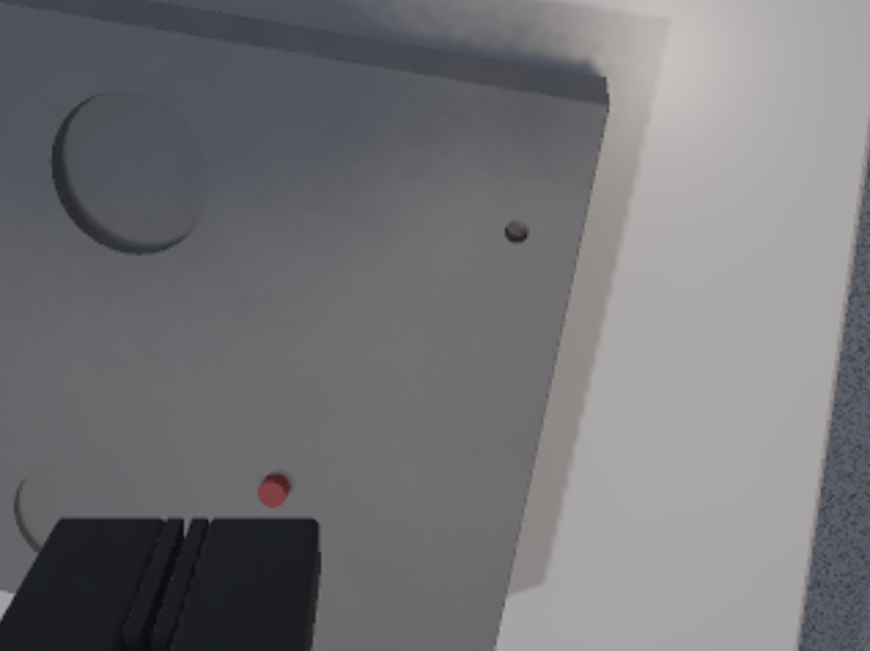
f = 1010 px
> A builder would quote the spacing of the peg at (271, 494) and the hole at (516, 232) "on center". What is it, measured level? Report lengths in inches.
5 in
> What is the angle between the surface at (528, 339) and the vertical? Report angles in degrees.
90 degrees
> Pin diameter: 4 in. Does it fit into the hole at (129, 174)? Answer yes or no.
no
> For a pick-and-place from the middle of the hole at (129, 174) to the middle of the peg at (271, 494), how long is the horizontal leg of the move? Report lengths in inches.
5 in
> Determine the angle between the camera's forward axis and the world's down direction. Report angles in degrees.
22 degrees
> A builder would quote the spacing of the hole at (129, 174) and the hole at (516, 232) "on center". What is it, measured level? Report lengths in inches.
5 in
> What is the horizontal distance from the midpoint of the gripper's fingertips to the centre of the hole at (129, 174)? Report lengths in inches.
4 in
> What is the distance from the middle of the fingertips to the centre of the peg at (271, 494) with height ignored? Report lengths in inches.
5 in
